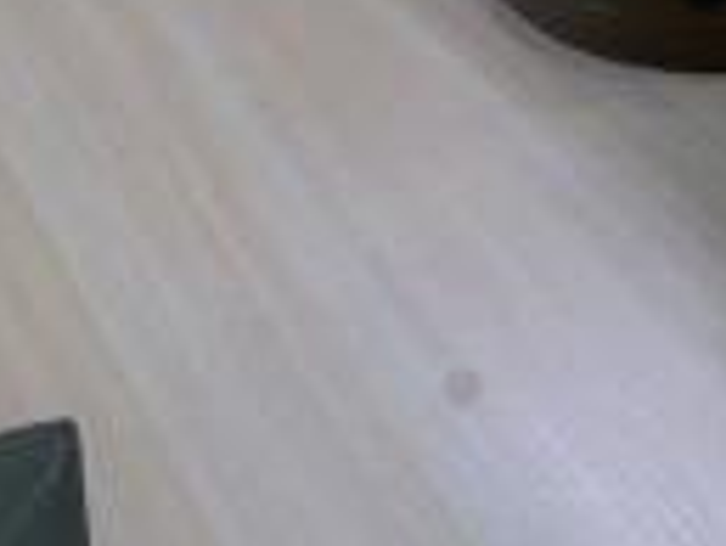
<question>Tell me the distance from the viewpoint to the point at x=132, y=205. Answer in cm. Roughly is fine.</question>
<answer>~23 centimeters</answer>
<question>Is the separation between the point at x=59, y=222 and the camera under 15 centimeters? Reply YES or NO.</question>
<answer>NO</answer>
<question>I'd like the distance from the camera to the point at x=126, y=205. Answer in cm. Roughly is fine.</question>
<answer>~23 centimeters</answer>
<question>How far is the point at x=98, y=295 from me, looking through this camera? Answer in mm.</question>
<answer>~213 millimeters</answer>
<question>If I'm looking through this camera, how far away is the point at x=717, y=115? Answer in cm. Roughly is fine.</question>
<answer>~20 centimeters</answer>
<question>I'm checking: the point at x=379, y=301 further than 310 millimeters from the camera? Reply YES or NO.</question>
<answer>NO</answer>
